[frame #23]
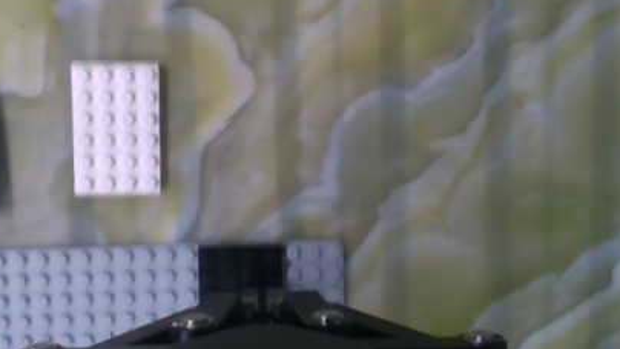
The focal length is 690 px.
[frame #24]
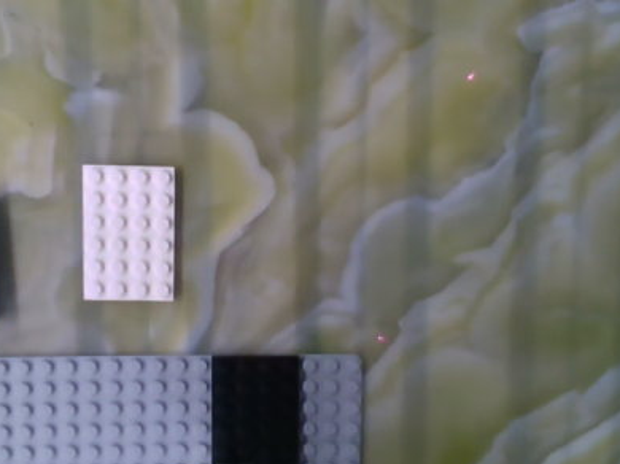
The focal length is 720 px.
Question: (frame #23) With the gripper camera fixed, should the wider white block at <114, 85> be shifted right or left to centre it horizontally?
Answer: right

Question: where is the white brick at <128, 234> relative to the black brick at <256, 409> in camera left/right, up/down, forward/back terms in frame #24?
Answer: 46 millimeters left; 63 millimeters up; 9 millimeters back

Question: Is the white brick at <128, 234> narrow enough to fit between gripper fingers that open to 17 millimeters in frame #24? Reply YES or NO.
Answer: NO

